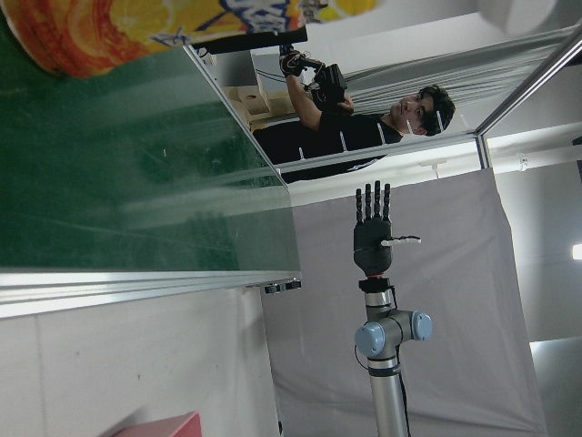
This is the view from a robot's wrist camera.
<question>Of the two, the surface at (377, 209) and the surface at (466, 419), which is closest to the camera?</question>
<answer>surface at (377, 209)</answer>
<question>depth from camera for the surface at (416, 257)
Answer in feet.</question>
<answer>5.1</answer>
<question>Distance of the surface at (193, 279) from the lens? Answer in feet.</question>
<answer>1.2</answer>
